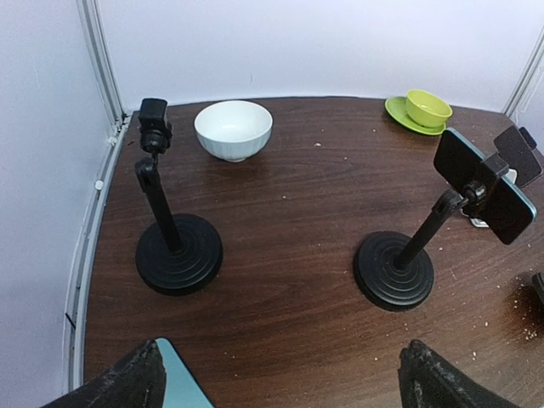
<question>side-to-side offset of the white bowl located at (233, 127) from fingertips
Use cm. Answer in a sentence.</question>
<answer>Measured sideways from the fingers, the position of the white bowl located at (233, 127) is 8.4 cm to the left.</answer>
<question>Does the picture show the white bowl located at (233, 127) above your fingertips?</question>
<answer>Yes.</answer>
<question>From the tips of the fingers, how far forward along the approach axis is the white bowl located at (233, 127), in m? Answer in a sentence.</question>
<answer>The gripper's remaining advance to be level with the white bowl located at (233, 127) is 0.416 m.</answer>
